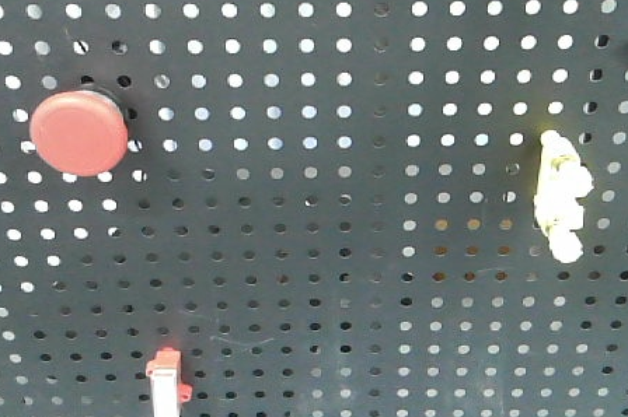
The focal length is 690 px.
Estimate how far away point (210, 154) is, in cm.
31.6
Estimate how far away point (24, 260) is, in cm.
34.0
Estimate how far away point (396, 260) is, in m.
0.35
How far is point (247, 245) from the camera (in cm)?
33.9
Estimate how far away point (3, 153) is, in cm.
31.5
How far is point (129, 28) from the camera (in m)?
0.29
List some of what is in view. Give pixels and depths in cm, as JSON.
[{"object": "black perforated pegboard panel", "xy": [219, 151], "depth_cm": 31.6}]
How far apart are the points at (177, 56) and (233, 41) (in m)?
0.03
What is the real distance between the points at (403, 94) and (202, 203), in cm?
10.8
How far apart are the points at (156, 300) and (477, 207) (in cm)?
16.9
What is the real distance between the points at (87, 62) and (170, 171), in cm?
6.1
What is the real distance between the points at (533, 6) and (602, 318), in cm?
17.8
